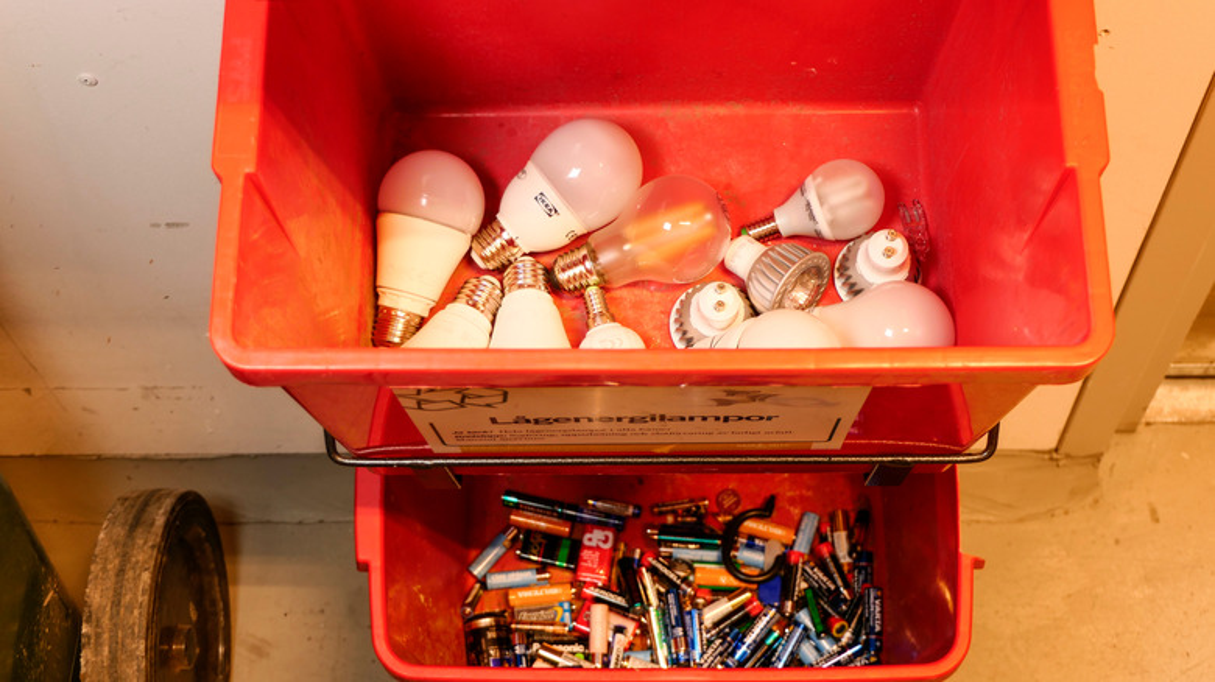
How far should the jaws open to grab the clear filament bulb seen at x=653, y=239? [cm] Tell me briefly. Looks like 6 centimetres.
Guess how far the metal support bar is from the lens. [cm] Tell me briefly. About 72 centimetres from the camera.
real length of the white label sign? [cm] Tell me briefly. It's 22 centimetres long.
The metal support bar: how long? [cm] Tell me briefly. It's about 36 centimetres long.
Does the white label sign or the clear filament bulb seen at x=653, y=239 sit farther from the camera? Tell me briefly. The clear filament bulb sits farther back.
